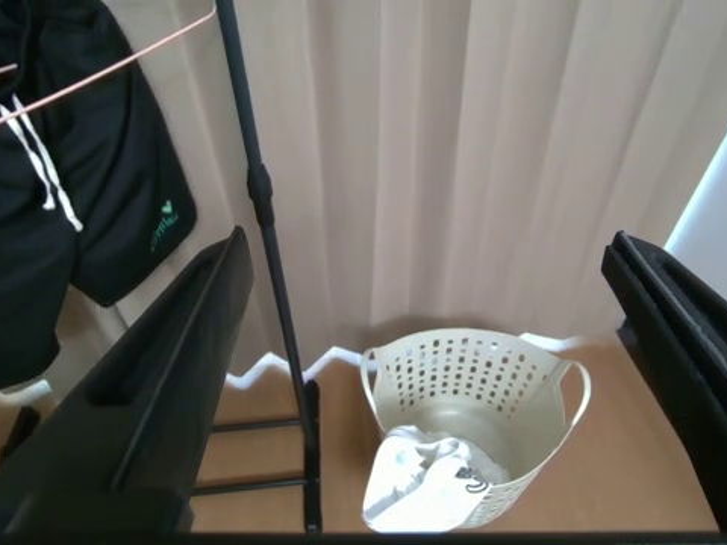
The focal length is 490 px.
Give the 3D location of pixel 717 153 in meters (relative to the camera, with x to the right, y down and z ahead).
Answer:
(0.820, -0.276, 1.092)

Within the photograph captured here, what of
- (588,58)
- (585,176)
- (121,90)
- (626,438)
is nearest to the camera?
(121,90)

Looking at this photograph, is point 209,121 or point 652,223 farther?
point 652,223

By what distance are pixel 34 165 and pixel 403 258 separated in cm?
79.5

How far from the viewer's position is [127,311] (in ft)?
3.951

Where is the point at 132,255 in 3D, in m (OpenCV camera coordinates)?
(-0.392, -0.030, 0.864)

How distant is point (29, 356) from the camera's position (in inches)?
30.32

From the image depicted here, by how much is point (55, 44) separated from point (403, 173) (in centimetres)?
63.0

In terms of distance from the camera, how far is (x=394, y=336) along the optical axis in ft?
4.771

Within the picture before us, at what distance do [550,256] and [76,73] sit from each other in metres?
1.085

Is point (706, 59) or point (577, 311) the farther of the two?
point (577, 311)

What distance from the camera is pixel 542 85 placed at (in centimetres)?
93.1

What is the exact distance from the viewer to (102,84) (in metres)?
0.691

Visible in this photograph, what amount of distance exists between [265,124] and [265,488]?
860mm

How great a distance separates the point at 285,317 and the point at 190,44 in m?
0.485

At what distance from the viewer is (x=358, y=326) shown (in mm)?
1403

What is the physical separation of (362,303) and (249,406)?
0.437 meters

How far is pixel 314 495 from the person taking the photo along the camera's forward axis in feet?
3.892

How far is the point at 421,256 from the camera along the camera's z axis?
1237 millimetres

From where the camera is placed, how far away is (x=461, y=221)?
3.765 ft

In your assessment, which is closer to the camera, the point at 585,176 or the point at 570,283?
the point at 585,176

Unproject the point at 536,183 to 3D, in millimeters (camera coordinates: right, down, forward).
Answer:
(393, -202, 1098)

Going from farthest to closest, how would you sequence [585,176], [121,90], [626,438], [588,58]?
[626,438]
[585,176]
[588,58]
[121,90]
